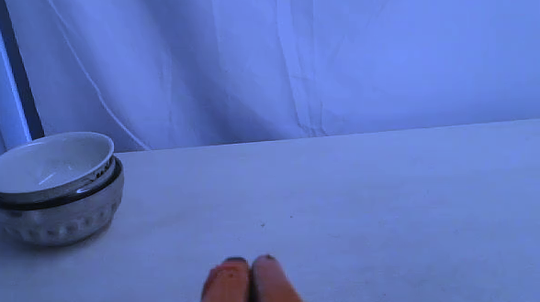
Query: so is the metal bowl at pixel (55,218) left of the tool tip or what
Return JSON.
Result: {"result": true}
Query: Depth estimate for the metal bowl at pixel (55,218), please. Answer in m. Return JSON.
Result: {"result_m": 0.428}
